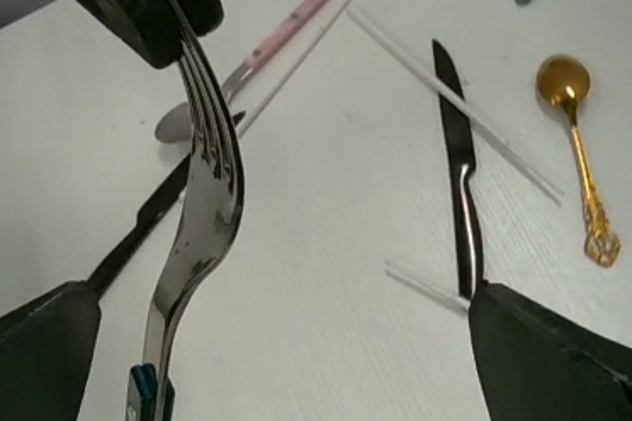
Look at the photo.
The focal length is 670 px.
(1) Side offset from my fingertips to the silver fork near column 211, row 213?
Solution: Left by 1.3 cm.
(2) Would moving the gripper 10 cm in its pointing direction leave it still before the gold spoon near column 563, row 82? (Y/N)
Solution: Y.
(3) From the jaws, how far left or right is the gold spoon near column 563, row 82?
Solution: Right by 19.9 cm.
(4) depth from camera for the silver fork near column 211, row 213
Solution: Roughly 12.5 cm.
